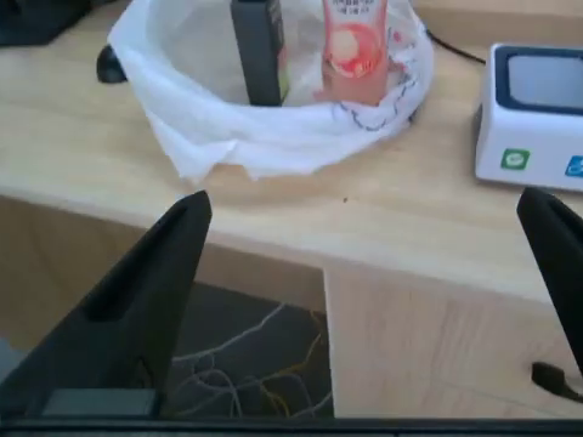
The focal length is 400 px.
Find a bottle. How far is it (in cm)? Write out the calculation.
Location: (355, 66)
Opposite edges: (323, 52), (386, 52)
Size in the image = 386 - 323 = 63 px
Physical size: about 5.8 cm
Depth = focal length * physical size / size in the image = 400 * 5.8 / 63 = 36.8 cm
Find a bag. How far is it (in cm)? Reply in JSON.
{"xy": [174, 43], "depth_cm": 36.5}
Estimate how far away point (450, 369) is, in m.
0.359
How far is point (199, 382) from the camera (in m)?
1.164
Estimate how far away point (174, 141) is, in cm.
30.5
